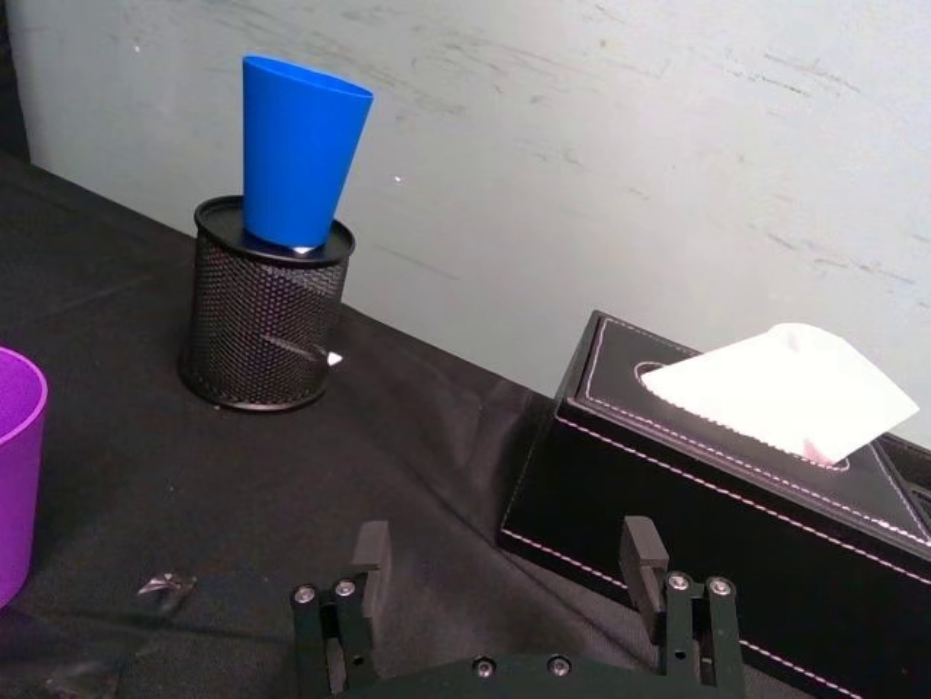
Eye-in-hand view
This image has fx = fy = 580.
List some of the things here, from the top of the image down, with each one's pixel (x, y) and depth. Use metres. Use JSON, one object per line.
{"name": "blue cup", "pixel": [303, 127], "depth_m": 0.263}
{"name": "black mesh pen holder", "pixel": [264, 315], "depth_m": 0.296}
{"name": "white tissue", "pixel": [799, 389], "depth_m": 0.284}
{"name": "black tissue box", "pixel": [829, 568], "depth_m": 0.244}

